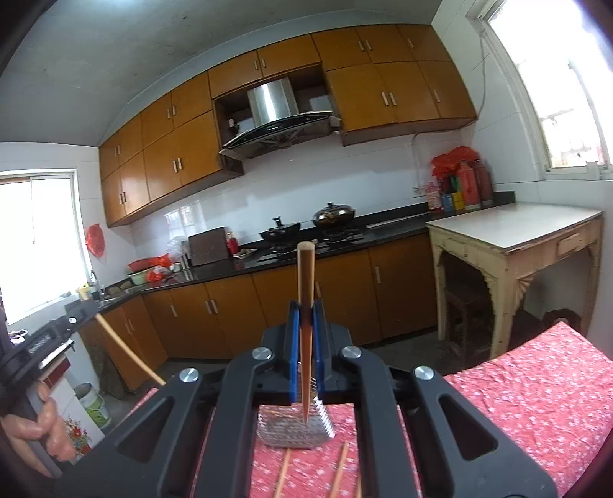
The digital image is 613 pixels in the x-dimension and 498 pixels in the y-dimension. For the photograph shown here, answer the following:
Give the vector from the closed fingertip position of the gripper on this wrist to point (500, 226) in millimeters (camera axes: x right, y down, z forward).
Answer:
(773, -130, 568)

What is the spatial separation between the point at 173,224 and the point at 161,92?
132.0 cm

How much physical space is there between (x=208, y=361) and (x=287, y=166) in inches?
68.60

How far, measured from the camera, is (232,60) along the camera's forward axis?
1352 millimetres

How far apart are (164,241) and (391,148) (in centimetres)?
231.3

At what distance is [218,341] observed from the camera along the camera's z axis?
5.216ft

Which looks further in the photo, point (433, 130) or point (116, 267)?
point (116, 267)

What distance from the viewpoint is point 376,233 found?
4.753ft

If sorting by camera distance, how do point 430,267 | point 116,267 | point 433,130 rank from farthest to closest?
point 116,267
point 433,130
point 430,267

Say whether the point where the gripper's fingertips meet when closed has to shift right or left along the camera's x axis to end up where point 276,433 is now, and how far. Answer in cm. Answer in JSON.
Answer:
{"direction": "left", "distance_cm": 5.5}

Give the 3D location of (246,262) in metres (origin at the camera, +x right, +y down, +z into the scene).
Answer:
(-0.411, 0.085, 1.606)

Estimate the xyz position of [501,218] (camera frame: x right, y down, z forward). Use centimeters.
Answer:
(91.0, -14.6, 80.8)

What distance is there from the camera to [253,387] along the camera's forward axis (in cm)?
6.3

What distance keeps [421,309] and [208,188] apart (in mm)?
1966

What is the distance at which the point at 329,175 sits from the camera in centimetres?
179.8

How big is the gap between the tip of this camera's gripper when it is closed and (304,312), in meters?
0.019

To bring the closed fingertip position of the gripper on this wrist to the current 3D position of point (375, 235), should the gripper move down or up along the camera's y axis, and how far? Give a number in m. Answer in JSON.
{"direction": "up", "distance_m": 0.126}

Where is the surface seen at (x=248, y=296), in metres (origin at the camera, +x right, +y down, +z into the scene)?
(-0.367, 0.302, 1.475)

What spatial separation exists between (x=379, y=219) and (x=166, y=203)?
6.230 ft

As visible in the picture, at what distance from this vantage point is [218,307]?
4.993 feet

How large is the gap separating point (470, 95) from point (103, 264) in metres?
3.562

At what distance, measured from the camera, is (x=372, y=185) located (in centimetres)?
176.4

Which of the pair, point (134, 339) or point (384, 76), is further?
point (134, 339)

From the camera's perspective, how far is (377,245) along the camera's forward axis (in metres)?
1.309

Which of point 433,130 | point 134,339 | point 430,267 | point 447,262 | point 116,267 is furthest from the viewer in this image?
point 116,267

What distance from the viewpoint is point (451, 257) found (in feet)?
3.857

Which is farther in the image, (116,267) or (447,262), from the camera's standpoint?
(116,267)
